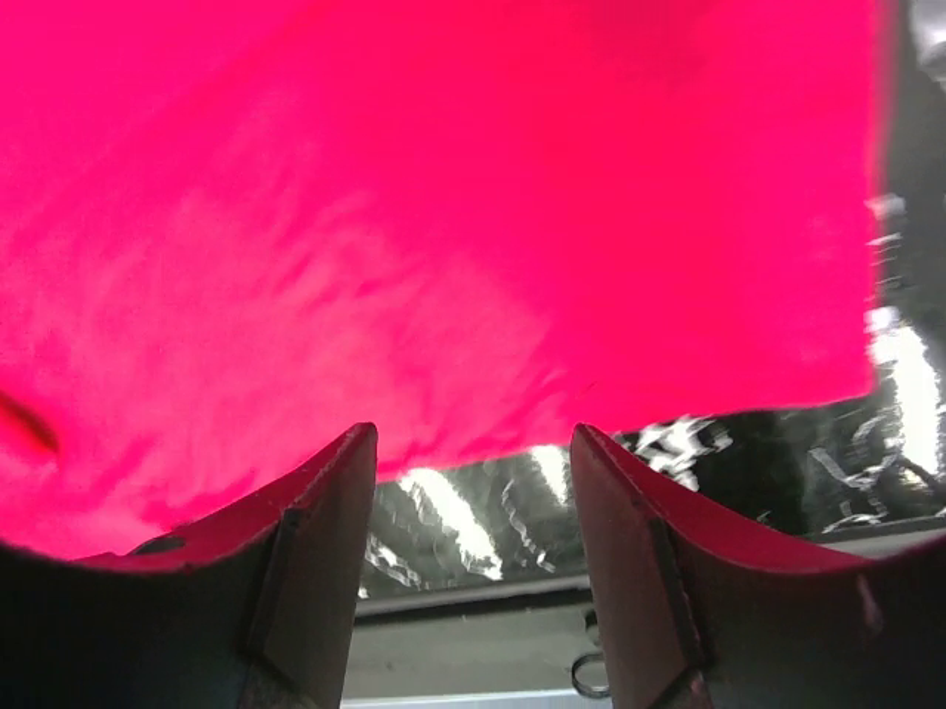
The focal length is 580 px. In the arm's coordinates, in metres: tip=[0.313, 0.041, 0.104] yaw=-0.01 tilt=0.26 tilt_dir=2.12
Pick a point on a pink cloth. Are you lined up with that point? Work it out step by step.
Pink cloth: at (475, 228)
Going straight down, the gripper lands at: (509, 261)
Gap right in the image ~ -0.013 m
Gap up in the image ~ 0.014 m
Image right, in the arm's axes = (cos(yaw), sin(yaw)) = (cos(-0.01), sin(-0.01)) = (1.000, -0.010)
Image up, in the arm's axes = (-sin(yaw), cos(yaw)) = (0.010, 1.000)
Move = gap right * image right + gap up * image up = -0.013 * (1.000, -0.010) + 0.014 * (0.010, 1.000) = (-0.013, 0.014) m
Goal = tip + move = (0.313, 0.041) + (-0.013, 0.014) = (0.300, 0.055) m
Distance to move = sqrt((-0.013)**2 + 0.014**2) = 0.019 m
Lined up (within 0.02 m)? 0.019 < 0.02, so yes
